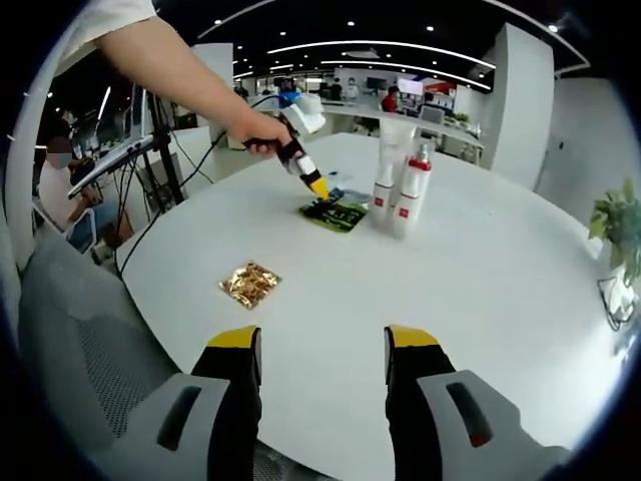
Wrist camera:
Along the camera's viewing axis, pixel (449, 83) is 139 in out.
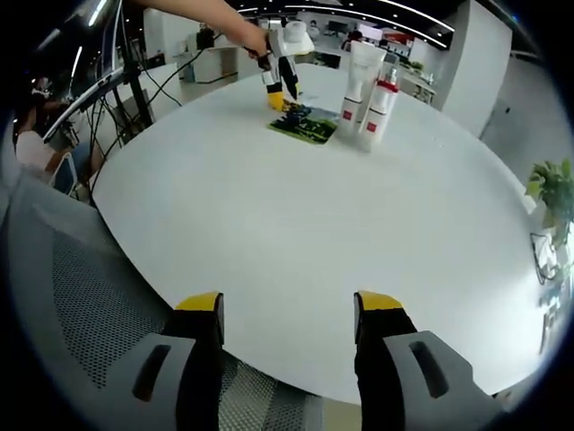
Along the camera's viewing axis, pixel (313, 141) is 12 in out.
